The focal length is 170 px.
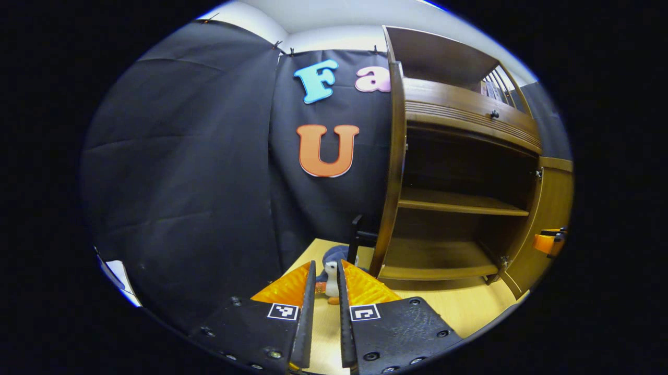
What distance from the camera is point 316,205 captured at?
2.821 ft

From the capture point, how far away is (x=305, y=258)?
631mm

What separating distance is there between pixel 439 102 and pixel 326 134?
56.2 cm

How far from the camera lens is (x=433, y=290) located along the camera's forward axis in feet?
1.399

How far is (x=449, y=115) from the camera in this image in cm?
28.2

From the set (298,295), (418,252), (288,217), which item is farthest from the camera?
(288,217)

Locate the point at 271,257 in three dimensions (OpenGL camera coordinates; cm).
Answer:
(-34.3, -42.8, -81.6)

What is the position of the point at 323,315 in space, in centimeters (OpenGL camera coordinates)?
(-2.7, -42.6, -35.9)

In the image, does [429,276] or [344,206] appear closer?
[429,276]

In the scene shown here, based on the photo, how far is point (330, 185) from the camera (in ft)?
2.697

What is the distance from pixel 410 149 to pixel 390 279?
549 millimetres

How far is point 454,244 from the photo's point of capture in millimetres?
581

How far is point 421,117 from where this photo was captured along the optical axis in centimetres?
30.3

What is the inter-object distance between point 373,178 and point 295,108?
55.4 centimetres

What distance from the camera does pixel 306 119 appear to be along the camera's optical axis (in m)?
0.749

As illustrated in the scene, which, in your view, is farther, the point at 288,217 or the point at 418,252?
the point at 288,217

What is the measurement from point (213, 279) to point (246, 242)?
0.281 m

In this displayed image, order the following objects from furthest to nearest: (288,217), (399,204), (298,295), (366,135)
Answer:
(288,217) → (366,135) → (399,204) → (298,295)

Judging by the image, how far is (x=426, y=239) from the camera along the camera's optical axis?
0.644 meters

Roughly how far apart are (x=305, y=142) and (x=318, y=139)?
2.54 inches

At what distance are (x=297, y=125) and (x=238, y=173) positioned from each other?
38.3 cm

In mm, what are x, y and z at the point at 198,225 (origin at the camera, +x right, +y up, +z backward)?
(-501, -152, -459)

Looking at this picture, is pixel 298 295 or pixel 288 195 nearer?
pixel 298 295
